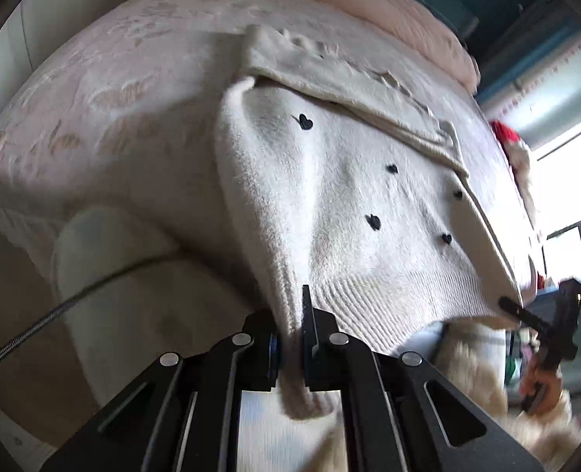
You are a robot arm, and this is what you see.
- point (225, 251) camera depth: 0.179 metres
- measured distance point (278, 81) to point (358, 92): 0.157 metres
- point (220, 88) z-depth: 0.247 metres
